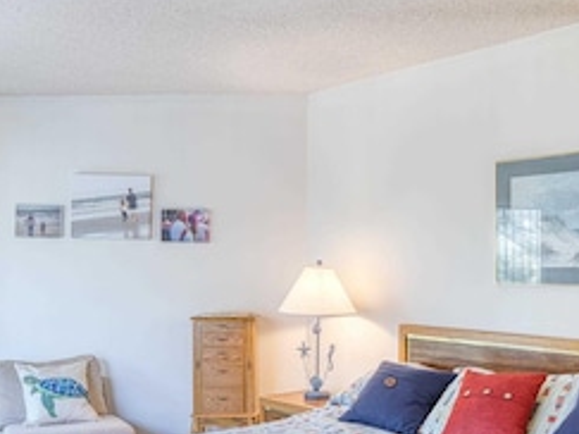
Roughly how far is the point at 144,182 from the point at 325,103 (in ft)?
4.38

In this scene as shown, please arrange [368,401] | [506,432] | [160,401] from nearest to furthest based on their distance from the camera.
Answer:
[506,432], [368,401], [160,401]

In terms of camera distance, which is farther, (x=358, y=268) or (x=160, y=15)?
(x=358, y=268)

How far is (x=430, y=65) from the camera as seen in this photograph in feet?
14.0

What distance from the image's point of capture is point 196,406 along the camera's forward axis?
4.73m

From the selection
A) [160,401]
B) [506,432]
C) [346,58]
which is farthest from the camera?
[160,401]

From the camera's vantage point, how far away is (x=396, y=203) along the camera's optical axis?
14.4 feet

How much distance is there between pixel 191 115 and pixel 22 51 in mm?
1228

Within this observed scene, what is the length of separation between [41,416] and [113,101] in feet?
6.98

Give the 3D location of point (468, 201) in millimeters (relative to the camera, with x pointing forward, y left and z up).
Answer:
(3989, -981, 76)

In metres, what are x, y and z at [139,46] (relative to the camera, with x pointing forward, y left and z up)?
(4.09, 0.78, 0.88)

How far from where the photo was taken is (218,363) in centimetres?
471

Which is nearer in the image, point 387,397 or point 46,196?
point 387,397

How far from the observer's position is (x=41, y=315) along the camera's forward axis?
512cm

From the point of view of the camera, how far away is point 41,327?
5115 mm

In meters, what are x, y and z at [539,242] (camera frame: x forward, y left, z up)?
(3.60, -1.25, -0.13)

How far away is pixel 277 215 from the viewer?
502cm

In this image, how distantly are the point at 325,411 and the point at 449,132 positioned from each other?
1.69m

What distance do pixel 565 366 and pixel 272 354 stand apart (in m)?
2.12

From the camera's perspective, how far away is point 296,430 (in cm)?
318

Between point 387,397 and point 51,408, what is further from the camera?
point 51,408

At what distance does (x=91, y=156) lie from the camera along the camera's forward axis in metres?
5.19

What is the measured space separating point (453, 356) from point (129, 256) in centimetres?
238
